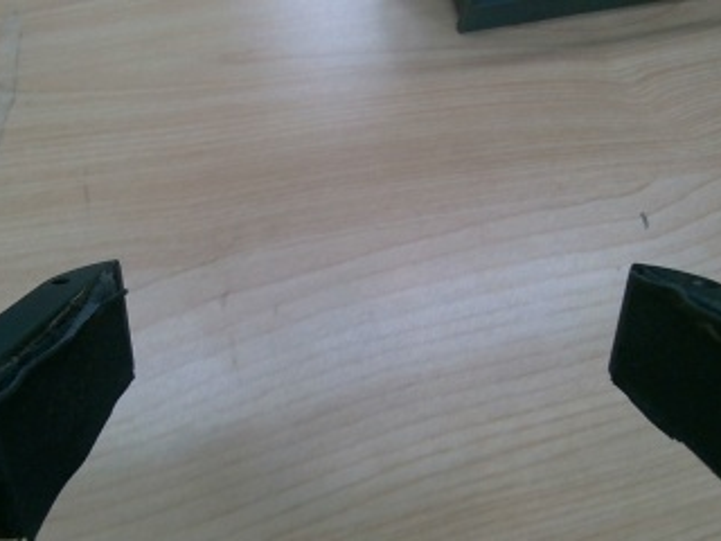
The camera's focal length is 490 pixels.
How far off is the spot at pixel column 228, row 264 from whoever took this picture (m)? 0.162
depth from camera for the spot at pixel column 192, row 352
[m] 0.148
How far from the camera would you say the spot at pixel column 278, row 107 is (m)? 0.193
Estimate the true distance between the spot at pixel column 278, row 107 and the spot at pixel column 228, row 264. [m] 0.071
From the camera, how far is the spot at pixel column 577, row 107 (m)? 0.207
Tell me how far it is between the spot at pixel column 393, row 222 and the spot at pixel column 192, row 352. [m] 0.081
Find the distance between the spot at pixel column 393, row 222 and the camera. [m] 0.175
